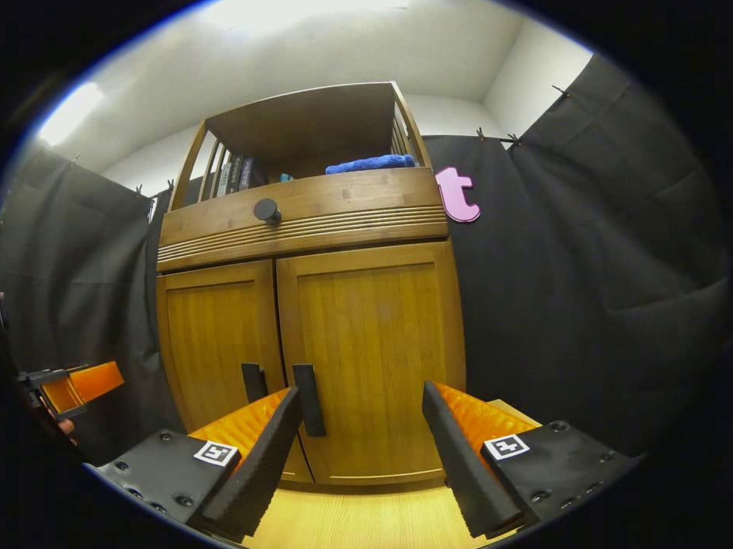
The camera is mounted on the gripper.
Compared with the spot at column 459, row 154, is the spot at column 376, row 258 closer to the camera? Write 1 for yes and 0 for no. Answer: 1
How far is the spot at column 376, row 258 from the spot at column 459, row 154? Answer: Straight line: 101.1 cm.
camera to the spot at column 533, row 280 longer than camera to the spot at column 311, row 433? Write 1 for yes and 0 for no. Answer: 1
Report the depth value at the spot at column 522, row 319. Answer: Around 85.4 cm.
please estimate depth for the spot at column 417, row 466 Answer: It's roughly 30.8 cm from the lens.
